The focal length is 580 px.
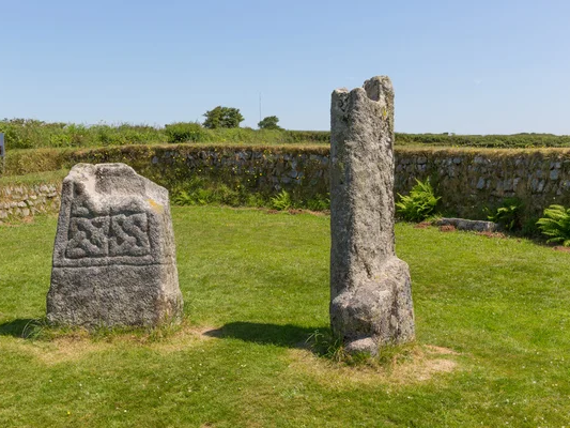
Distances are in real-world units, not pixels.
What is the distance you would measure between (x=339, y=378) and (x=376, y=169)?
2.31 meters

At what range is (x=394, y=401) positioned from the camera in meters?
5.52

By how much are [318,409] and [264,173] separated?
1599 cm

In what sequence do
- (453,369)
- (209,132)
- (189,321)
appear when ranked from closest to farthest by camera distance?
(453,369) → (189,321) → (209,132)

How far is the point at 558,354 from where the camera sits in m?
6.79

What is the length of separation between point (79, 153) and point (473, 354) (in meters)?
20.2

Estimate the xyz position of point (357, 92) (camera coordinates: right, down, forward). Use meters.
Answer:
(0.80, -1.34, 6.43)

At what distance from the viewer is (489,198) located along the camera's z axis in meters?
16.6

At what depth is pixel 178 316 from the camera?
752 cm

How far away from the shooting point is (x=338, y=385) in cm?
583

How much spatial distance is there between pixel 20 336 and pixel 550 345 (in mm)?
6608

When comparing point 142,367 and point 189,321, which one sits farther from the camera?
point 189,321

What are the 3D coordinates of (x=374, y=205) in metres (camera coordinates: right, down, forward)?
(1.00, -0.09, 6.52)

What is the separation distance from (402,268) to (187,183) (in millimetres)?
15919

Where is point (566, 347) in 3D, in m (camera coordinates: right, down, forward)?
(3.37, 1.59, 7.04)

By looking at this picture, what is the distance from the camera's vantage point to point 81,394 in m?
5.84

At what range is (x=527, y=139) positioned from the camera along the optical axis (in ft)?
88.9

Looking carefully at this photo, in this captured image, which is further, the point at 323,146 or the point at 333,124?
the point at 323,146

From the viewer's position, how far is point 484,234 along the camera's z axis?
14.7m

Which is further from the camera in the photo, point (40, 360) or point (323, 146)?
point (323, 146)

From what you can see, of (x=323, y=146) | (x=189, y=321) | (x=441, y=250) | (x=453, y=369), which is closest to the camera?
(x=453, y=369)

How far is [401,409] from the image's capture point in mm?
5387

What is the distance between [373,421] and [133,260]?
11.6 feet
